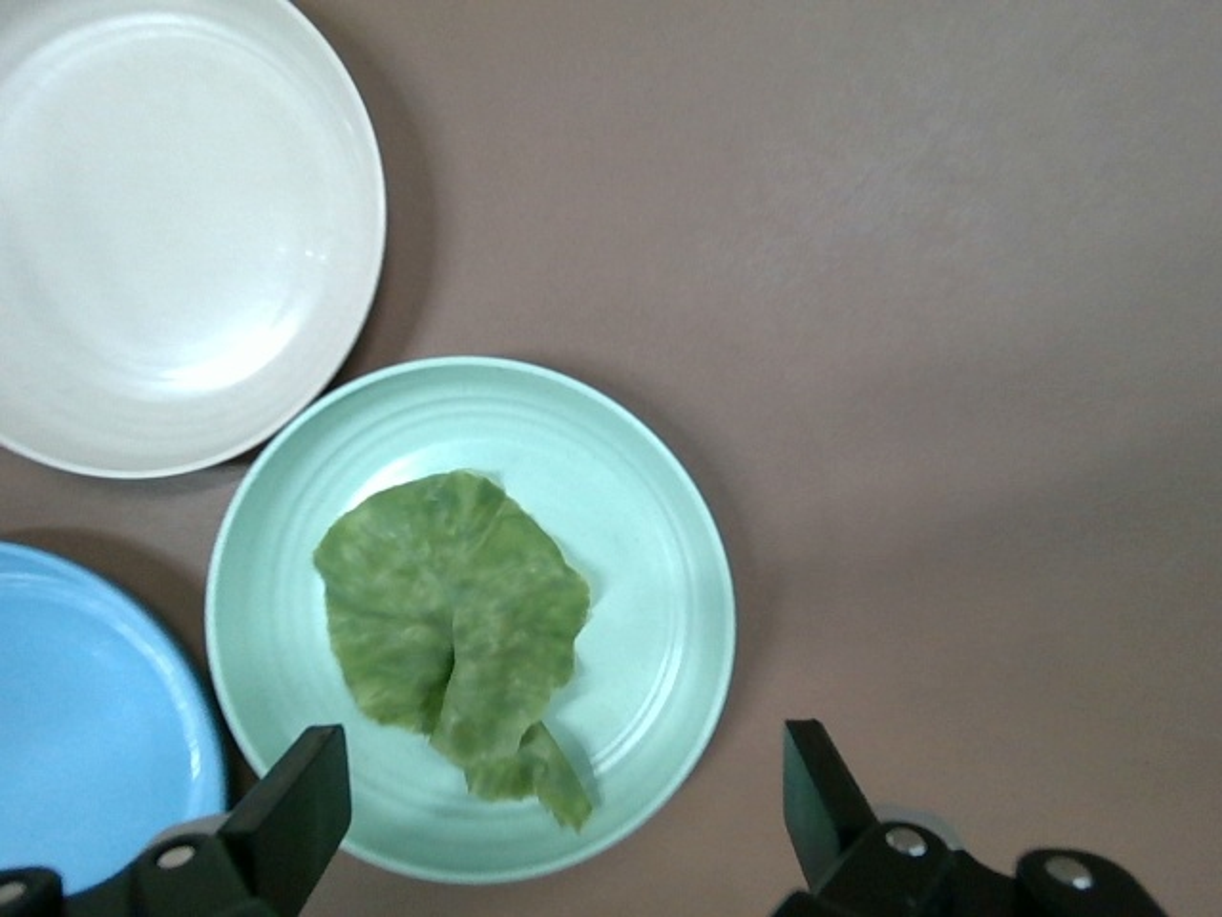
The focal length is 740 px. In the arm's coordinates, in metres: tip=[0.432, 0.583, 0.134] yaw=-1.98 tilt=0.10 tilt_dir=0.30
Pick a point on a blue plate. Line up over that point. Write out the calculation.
Blue plate: at (111, 759)
Spot straight below the gripper: (606, 600)
Offset right in the picture ≈ -0.206 m
Offset up in the picture ≈ -0.066 m
Picture right, in the arm's axes = (cos(yaw), sin(yaw)) = (cos(-1.98), sin(-1.98)) = (-0.398, -0.917)
Picture up, in the arm's axes = (-sin(yaw), cos(yaw)) = (0.917, -0.398)
Move = offset right × picture right + offset up × picture up = -0.206 × (-0.398, -0.917) + (-0.066) × (0.917, -0.398) = (0.021, 0.215) m
New position = tip + move = (0.432, 0.583) + (0.021, 0.215) = (0.453, 0.798) m
Length of the move = √(0.021² + 0.215²) = 0.216 m
Lined up already (within 0.02 m)? 0.216 ≥ 0.02, so no
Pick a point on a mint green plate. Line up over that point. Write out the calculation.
Mint green plate: at (583, 467)
Spot straight below the gripper: (606, 600)
Offset right in the picture ≈ -0.008 m
Offset up in the picture ≈ 0.052 m
Picture right, in the arm's axes = (cos(yaw), sin(yaw)) = (cos(-1.98), sin(-1.98)) = (-0.398, -0.917)
Picture up, in the arm's axes = (-sin(yaw), cos(yaw)) = (0.917, -0.398)
Move = offset right × picture right + offset up × picture up = -0.008 × (-0.398, -0.917) + 0.052 × (0.917, -0.398) = (0.051, -0.013) m
New position = tip + move = (0.432, 0.583) + (0.051, -0.013) = (0.483, 0.570) m
Length of the move = √(0.051² + (-0.013)²) = 0.053 m
Lined up already (within 0.02 m)? 0.053 ≥ 0.02, so no
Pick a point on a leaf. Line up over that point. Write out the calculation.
Leaf: at (455, 600)
Spot straight below the gripper: (606, 600)
Offset right in the picture ≈ -0.057 m
Offset up in the picture ≈ 0.003 m
Picture right, in the arm's axes = (cos(yaw), sin(yaw)) = (cos(-1.98), sin(-1.98)) = (-0.398, -0.917)
Picture up, in the arm's axes = (-sin(yaw), cos(yaw)) = (0.917, -0.398)
Move = offset right × picture right + offset up × picture up = -0.057 × (-0.398, -0.917) + 0.003 × (0.917, -0.398) = (0.025, 0.051) m
New position = tip + move = (0.432, 0.583) + (0.025, 0.051) = (0.457, 0.634) m
Length of the move = √(0.025² + 0.051²) = 0.057 m
Lined up already (within 0.02 m)? 0.057 ≥ 0.02, so no
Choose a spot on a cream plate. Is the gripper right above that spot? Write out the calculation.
Cream plate: at (193, 191)
Spot straight below the gripper: (606, 600)
Offset right in the picture ≈ -0.163 m
Offset up in the picture ≈ 0.164 m
Picture right, in the arm's axes = (cos(yaw), sin(yaw)) = (cos(-1.98), sin(-1.98)) = (-0.398, -0.917)
Picture up, in the arm's axes = (-sin(yaw), cos(yaw)) = (0.917, -0.398)
Move = offset right × picture right + offset up × picture up = -0.163 × (-0.398, -0.917) + 0.164 × (0.917, -0.398) = (0.215, 0.084) m
New position = tip + move = (0.432, 0.583) + (0.215, 0.084) = (0.647, 0.667) m
Length of the move = √(0.215² + 0.084²) = 0.231 m
Lined up (within 0.02 m)? 0.231 ≥ 0.02, so no
